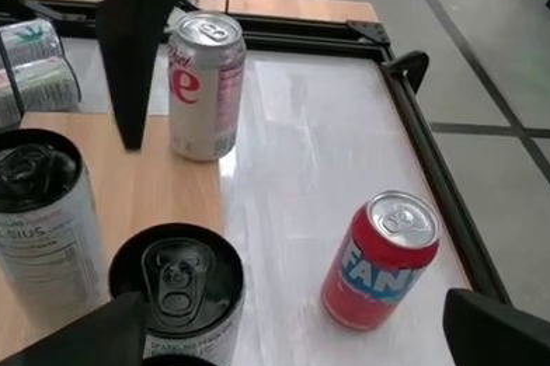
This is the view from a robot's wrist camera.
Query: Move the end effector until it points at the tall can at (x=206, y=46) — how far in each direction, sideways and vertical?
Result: Left by 46 millimetres, up by 74 millimetres.
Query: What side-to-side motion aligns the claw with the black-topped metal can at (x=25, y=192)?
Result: Left by 109 millimetres.
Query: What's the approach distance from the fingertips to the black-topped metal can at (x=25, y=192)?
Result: 96 millimetres.
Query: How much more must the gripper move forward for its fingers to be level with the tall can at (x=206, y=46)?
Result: 289 millimetres.
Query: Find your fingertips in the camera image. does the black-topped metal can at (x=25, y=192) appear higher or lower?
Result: Higher.
